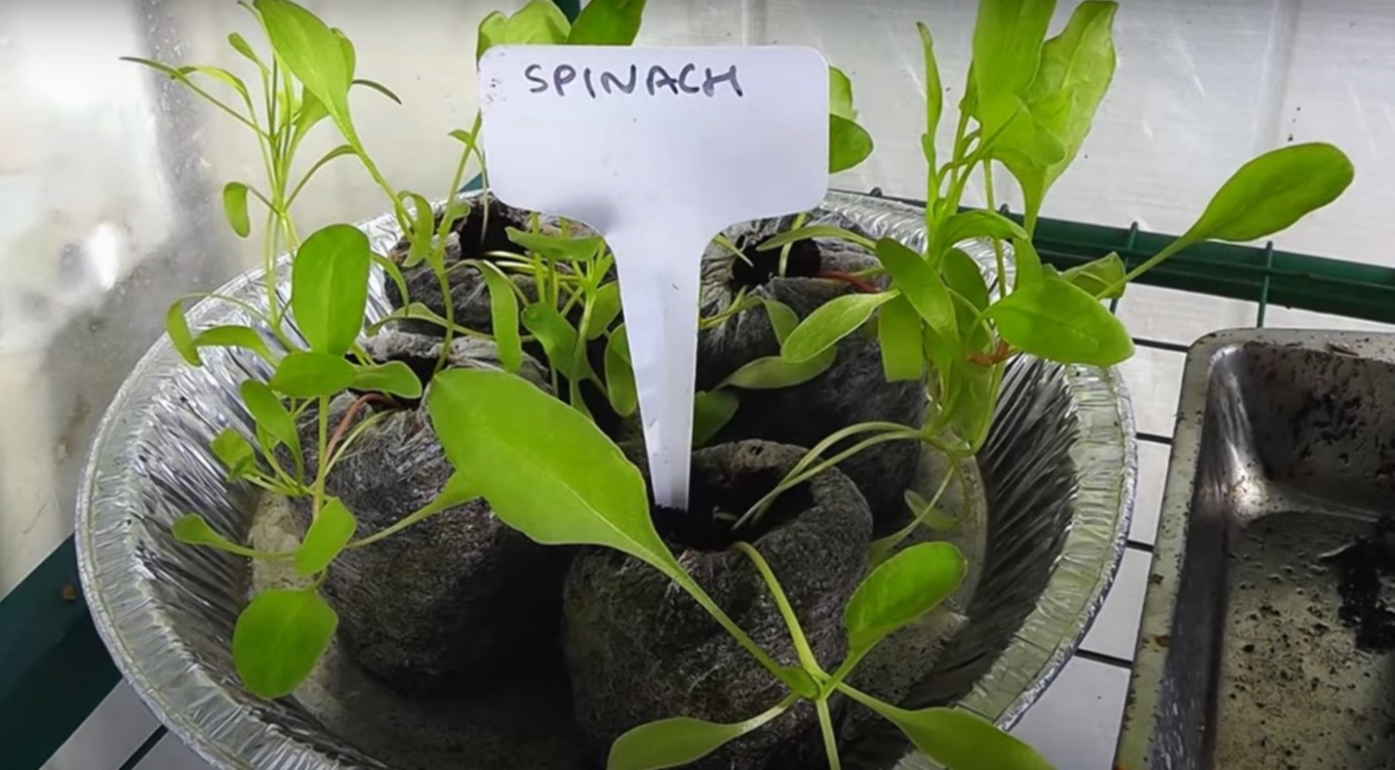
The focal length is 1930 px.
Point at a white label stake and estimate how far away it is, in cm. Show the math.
Position in the image: (656, 181)
Edge pixels: (639, 51), (685, 506)
Apparent size = √((685 − 639)² + (506 − 51)²) = 457 px
Actual size ≈ 7.7 cm
Depth = focal length × actual size ÷ apparent size = 1930 × 7.7 ÷ 457 = 32.5 cm
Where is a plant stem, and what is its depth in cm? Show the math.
Position in the image: (782, 608)
Edge pixels: (738, 540), (819, 675)
Apparent size = √((819 − 738)² + (675 − 540)²) = 157 px
Actual size ≈ 2.5 cm
Depth = focal length × actual size ÷ apparent size = 1930 × 2.5 ÷ 157 = 30.7 cm
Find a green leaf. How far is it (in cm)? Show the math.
Position in the image: (544, 465)
Edge pixels: (433, 381), (684, 574)
Apparent size = √((684 − 433)² + (574 − 381)²) = 317 px
Actual size ≈ 4.7 cm
Depth = focal length × actual size ÷ apparent size = 1930 × 4.7 ÷ 317 = 28.6 cm
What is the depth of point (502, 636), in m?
0.387
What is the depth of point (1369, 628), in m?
0.429
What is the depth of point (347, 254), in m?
0.325
